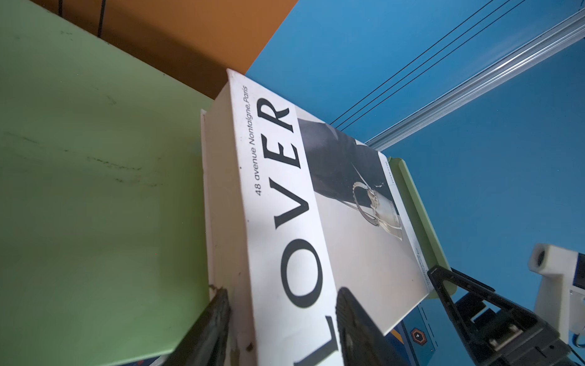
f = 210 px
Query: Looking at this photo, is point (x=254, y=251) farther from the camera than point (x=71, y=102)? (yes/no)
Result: no
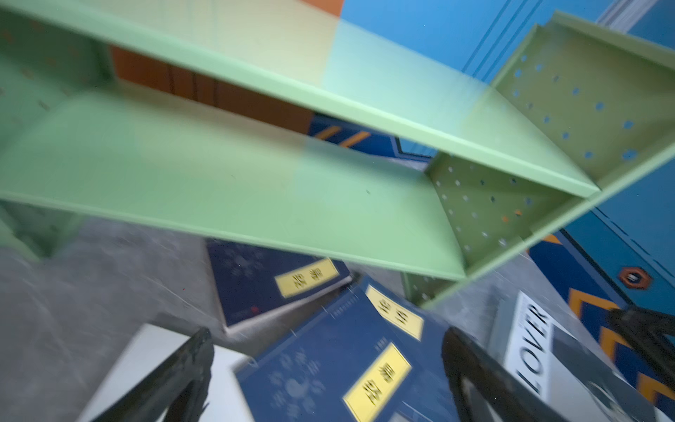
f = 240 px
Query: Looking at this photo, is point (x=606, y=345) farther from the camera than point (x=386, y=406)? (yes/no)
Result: yes
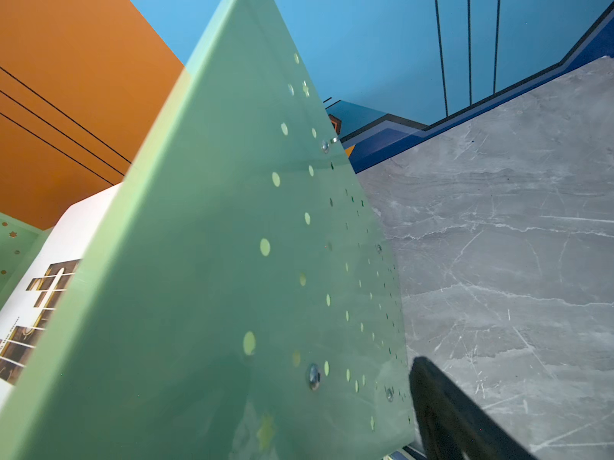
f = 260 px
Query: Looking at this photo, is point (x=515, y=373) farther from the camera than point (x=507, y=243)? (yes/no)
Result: no
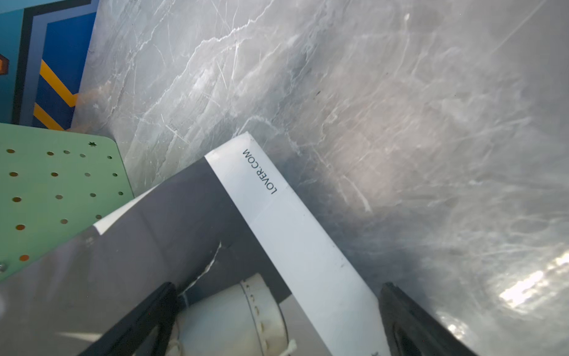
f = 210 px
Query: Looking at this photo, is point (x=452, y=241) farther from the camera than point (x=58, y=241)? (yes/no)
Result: no
